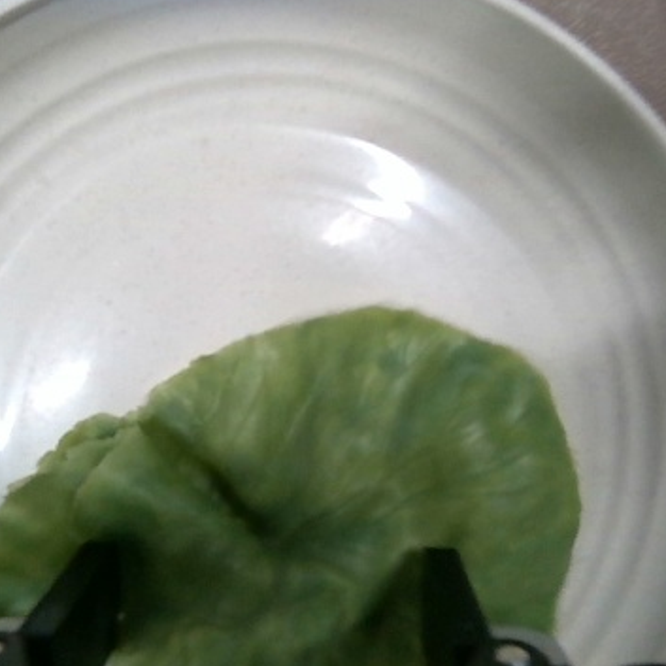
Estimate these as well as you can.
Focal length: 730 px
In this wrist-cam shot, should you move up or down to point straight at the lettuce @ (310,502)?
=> up
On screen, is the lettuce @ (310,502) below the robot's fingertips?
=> no
